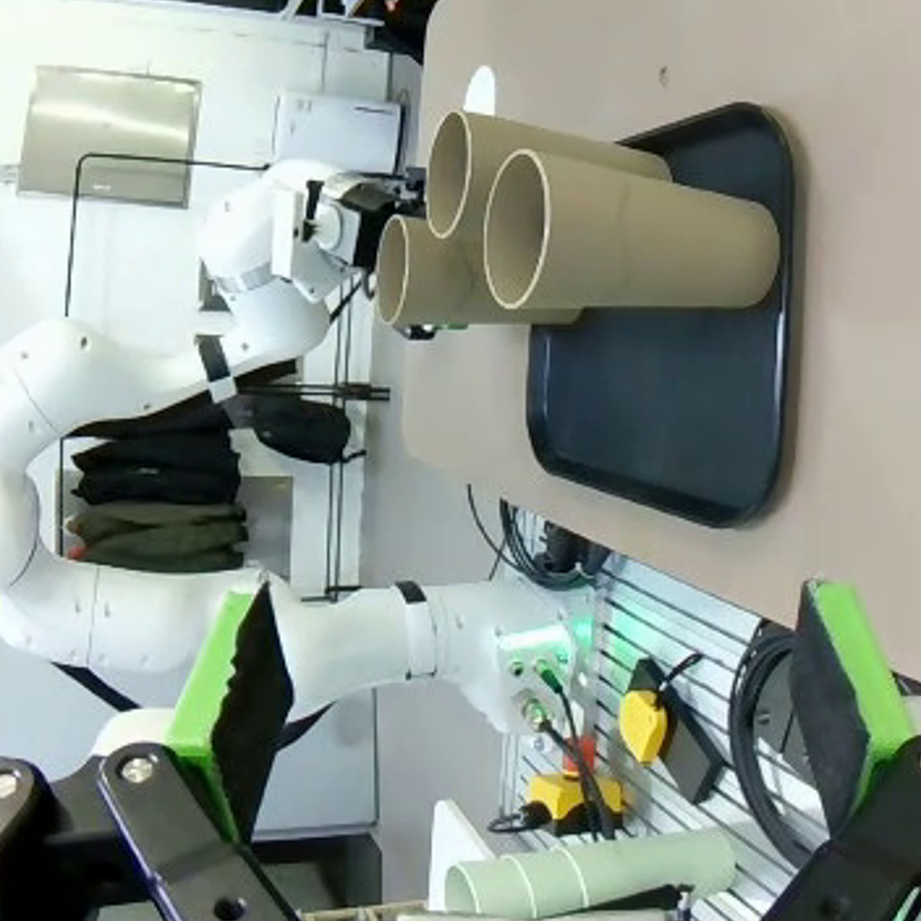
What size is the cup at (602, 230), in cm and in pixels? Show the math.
Real size: about 17.1 cm
Endpoints: (485, 230), (775, 230)
Size in pixels = 775 - 485 = 290 px
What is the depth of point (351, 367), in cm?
450.0
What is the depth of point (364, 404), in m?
4.495
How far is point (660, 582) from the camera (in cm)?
89.8
